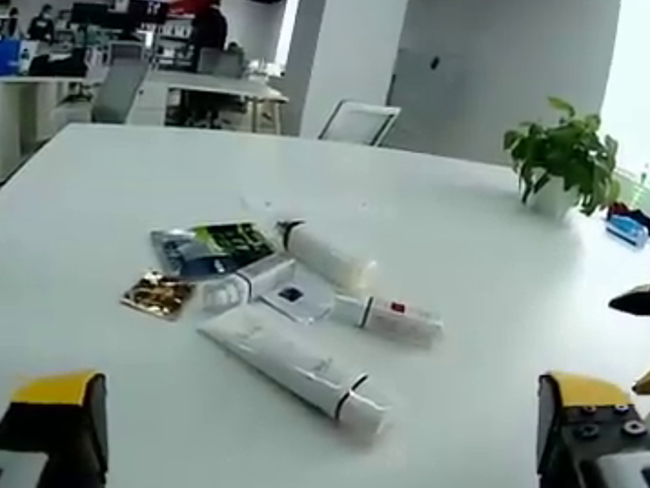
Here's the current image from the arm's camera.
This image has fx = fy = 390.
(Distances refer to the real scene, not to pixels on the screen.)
The distance separating the point at (115, 64) and the point at (474, 75) is roughly 9.3 feet.
In camera coordinates, the point at (233, 139) has a depth of 3.5 feet.
Seen from the camera, of the point at (474, 75) and the point at (173, 86) the further one is the point at (474, 75).
From the lens, the point at (312, 82) is about 9.1 feet away.
